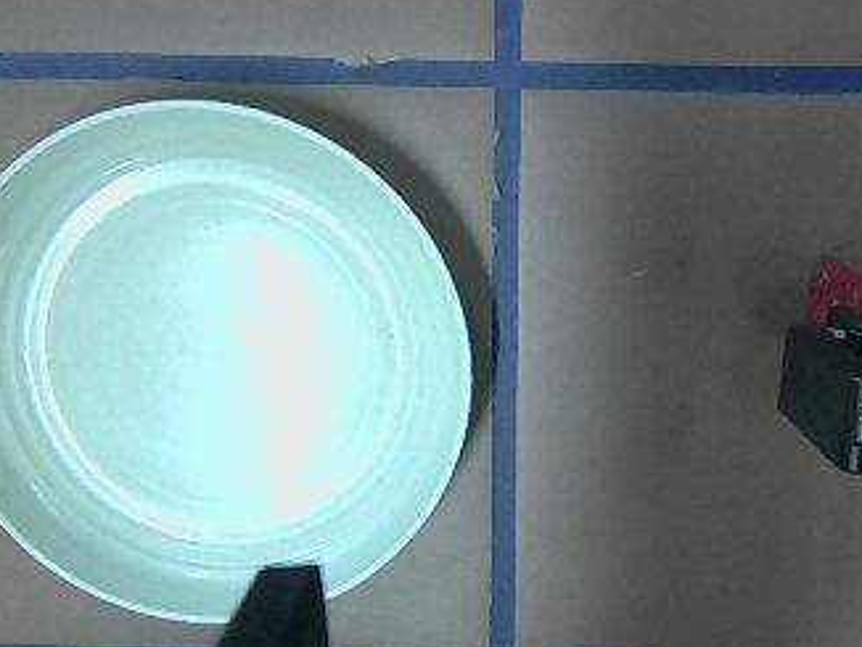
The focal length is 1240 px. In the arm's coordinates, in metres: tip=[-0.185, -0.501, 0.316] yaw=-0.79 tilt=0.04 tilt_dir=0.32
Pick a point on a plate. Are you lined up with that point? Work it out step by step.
Plate: at (204, 357)
Going straight down, the gripper lands at: (642, 259)
Offset right in the picture ≈ -0.167 m
Offset up in the picture ≈ -0.034 m
Picture right, in the arm's axes = (cos(yaw), sin(yaw)) = (cos(-0.79), sin(-0.79)) = (0.704, -0.710)
Picture up, in the arm's axes = (-sin(yaw), cos(yaw)) = (0.710, 0.704)
Move = offset right × picture right + offset up × picture up = -0.167 × (0.704, -0.710) + (-0.034) × (0.710, 0.704) = (-0.142, 0.095) m
Goal = tip + move = (-0.185, -0.501) + (-0.142, 0.095) = (-0.327, -0.406) m
Length of the move = √((-0.142)² + 0.095²) = 0.171 m
Lined up (within 0.02 m)? 0.171 ≥ 0.02, so no
